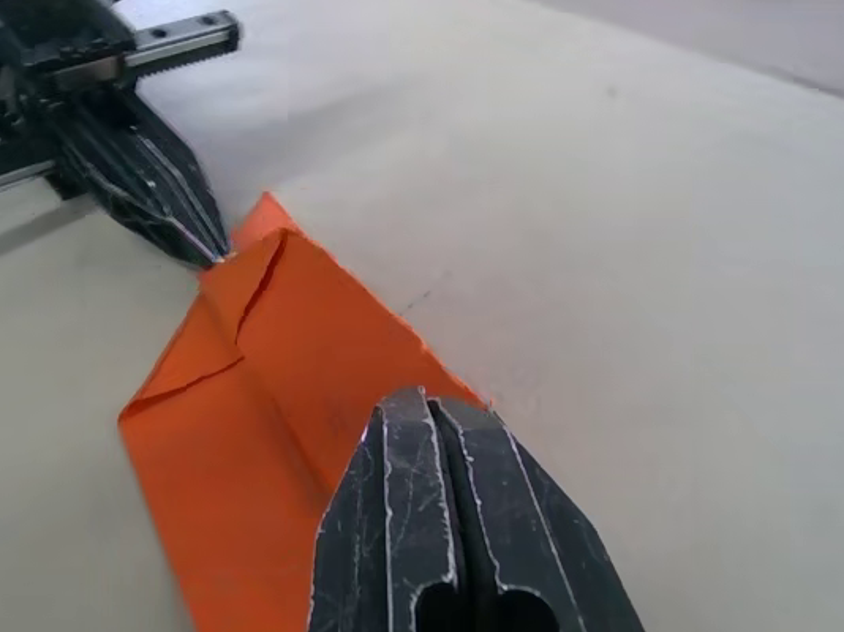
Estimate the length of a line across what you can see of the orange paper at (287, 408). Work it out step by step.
Real size ≈ 7.9 cm
Edges: (173, 566), (371, 294)
Apparent size = √((371 − 173)² + (566 − 294)²) = 336 px
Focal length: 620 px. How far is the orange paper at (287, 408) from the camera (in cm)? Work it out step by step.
Depth = focal length × real size / apparent size = 620 × 7.9 / 336 = 14.6 cm
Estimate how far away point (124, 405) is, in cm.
16.8
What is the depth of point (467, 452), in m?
0.073
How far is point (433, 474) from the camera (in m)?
0.069
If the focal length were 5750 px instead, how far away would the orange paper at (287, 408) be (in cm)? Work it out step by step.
Depth = focal length × real size / apparent size = 5750 × 7.9 / 336 = 135.2 cm
